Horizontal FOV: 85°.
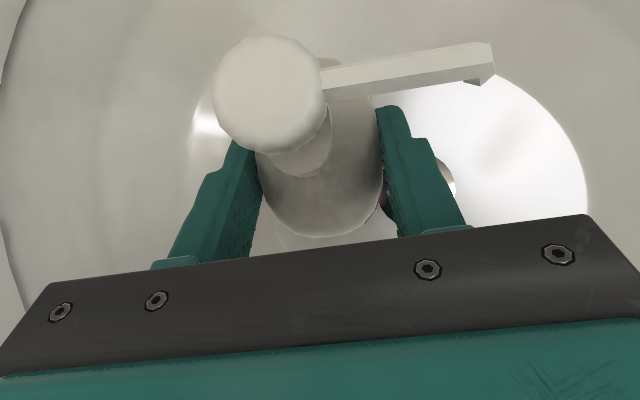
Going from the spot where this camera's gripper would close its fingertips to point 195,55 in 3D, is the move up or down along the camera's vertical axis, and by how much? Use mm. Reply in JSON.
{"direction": "up", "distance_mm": 67}

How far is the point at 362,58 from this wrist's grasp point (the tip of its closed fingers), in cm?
12.2

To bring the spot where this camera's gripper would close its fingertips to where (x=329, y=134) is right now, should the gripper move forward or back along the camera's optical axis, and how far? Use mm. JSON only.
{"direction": "back", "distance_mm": 55}

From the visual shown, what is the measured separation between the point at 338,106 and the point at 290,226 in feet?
0.16

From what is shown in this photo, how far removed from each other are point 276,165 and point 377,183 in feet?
0.15

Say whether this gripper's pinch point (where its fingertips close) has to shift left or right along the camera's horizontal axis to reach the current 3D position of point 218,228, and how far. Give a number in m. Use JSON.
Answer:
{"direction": "left", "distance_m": 0.029}

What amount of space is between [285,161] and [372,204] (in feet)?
0.15

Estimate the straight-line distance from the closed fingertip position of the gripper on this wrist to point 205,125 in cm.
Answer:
12.1

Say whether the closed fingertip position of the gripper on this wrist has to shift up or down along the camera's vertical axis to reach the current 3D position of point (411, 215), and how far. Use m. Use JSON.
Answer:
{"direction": "down", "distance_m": 0.030}

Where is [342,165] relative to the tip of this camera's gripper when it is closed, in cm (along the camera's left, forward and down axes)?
(-0.8, -3.9, 1.5)

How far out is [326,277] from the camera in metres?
0.06

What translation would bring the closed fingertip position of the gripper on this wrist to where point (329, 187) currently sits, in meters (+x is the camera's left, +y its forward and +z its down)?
(-0.004, -0.037, 0.022)

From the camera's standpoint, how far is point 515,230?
62 millimetres

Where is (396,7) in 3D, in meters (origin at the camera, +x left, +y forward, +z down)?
(-0.050, 0.228, -0.126)

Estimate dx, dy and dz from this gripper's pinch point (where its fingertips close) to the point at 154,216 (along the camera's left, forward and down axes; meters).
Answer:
(0.105, 0.072, 0.037)

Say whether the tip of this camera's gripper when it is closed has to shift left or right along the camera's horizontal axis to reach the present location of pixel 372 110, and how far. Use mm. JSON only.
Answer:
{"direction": "right", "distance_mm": 20}

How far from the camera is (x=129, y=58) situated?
0.678 feet

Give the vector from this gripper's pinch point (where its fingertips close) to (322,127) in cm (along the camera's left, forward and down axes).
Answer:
(-0.1, -5.4, 0.6)

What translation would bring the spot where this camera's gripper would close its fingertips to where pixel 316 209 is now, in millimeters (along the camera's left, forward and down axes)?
(1, -30, 29)

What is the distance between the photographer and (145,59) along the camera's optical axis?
21.1 cm
